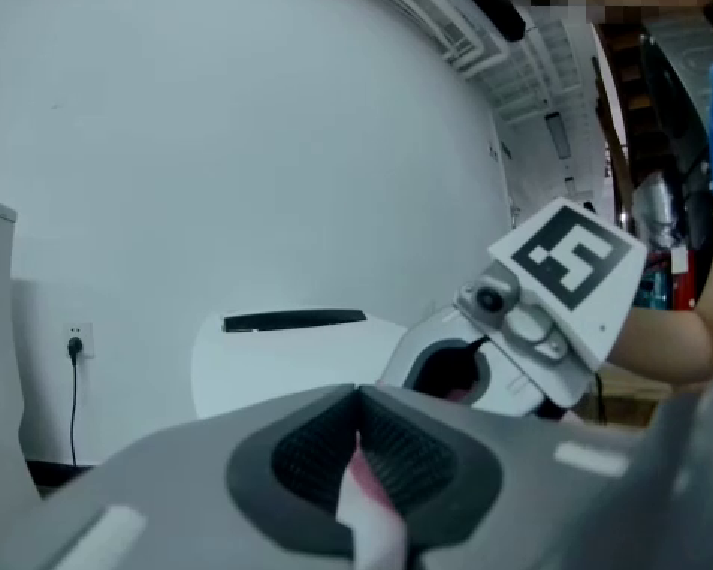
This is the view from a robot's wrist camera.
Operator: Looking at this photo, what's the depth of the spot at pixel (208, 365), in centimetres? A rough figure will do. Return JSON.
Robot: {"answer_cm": 24}
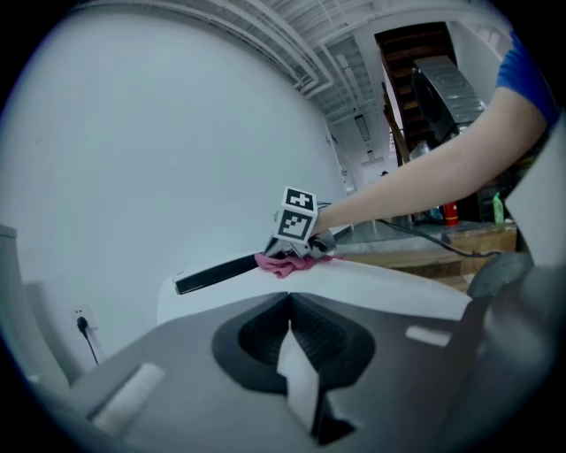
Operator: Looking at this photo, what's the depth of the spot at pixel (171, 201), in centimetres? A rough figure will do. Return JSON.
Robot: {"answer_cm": 39}
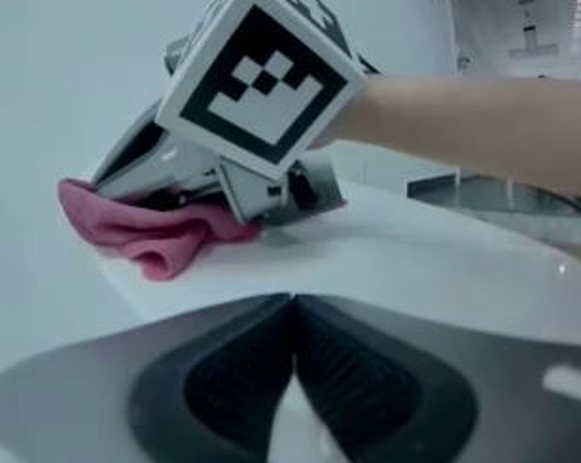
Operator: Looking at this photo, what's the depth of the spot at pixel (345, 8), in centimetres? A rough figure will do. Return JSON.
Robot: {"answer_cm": 84}
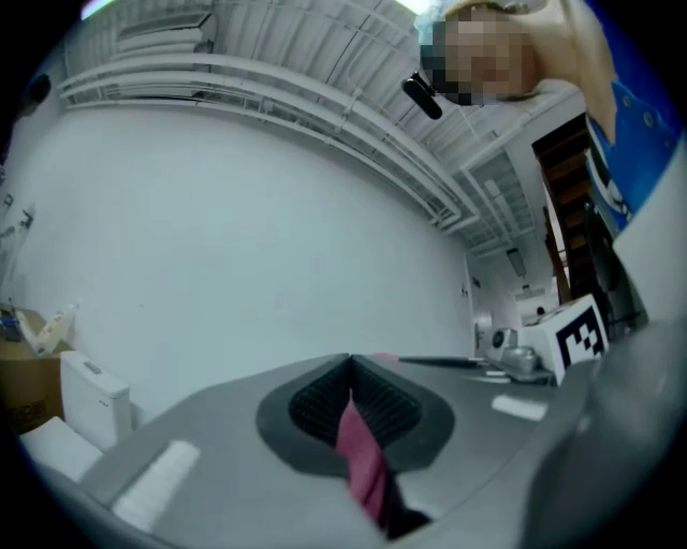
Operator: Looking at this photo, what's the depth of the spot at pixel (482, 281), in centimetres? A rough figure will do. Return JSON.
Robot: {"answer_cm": 231}
